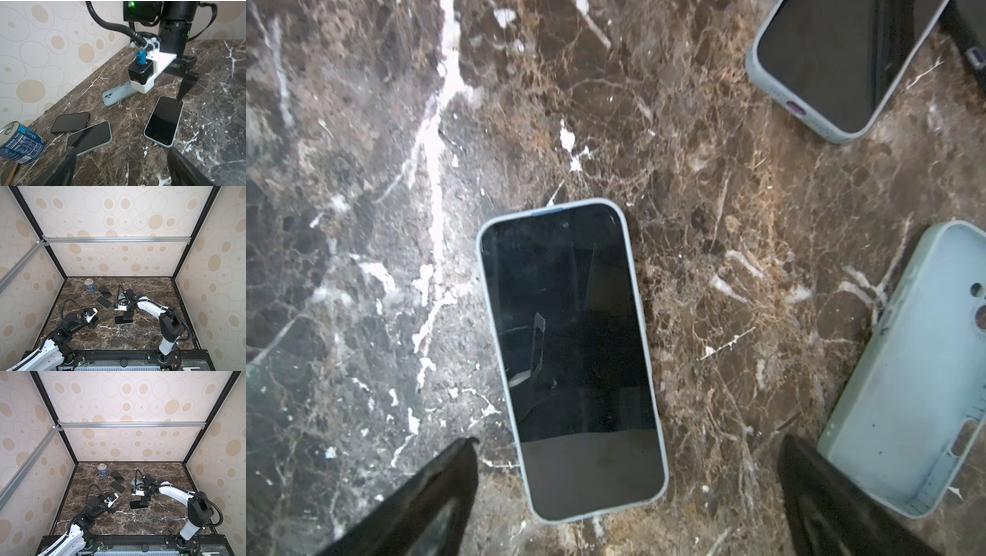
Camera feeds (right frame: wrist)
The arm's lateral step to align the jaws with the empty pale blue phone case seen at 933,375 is 18 cm right.
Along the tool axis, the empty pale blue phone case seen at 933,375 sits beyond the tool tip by 7 cm.
